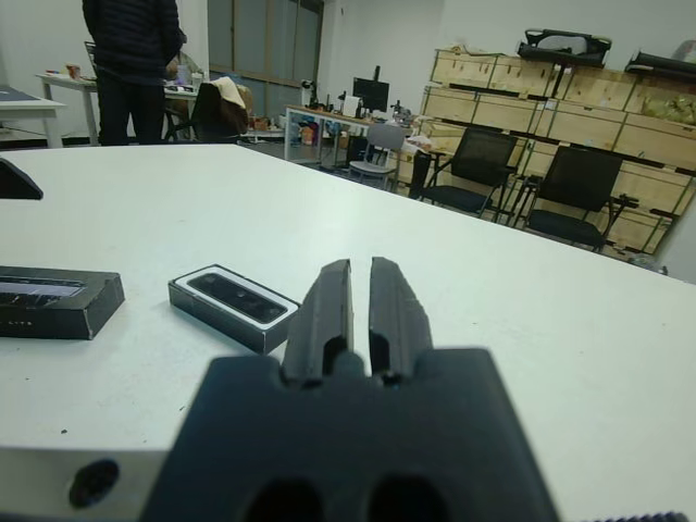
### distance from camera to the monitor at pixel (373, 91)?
Looking through the camera, the monitor at pixel (373, 91) is about 151.6 inches away.

